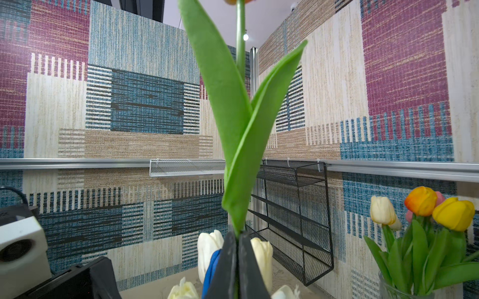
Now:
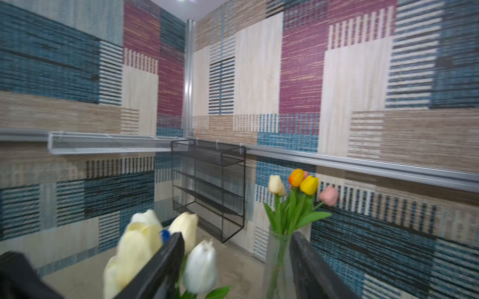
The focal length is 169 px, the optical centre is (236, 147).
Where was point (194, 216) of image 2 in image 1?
[268, 244]
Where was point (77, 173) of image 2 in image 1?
[167, 194]
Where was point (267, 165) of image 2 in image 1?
[360, 185]
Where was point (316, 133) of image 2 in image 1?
[446, 133]
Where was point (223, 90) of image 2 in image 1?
[291, 103]
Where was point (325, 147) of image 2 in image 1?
[471, 152]
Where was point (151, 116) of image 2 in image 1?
hidden
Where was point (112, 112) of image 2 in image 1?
[192, 140]
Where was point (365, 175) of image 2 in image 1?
out of view
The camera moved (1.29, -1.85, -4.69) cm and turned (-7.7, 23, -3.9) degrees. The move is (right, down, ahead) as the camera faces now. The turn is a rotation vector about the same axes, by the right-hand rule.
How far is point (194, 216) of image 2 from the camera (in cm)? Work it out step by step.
In image 1: (268, 244)
Lens distortion: small, but non-square pixels can throw off triangulation
Estimated depth ≈ 21.2 cm
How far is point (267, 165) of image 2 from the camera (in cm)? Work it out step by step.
In image 1: (360, 185)
Lens distortion: small
Without the rotation = (360, 185) rotated by (7.7, -23, 3.9) degrees = (273, 162)
Shift in x = 273 - 267 = 6 px, too small to triangulate
Estimated depth ≈ 62.0 cm
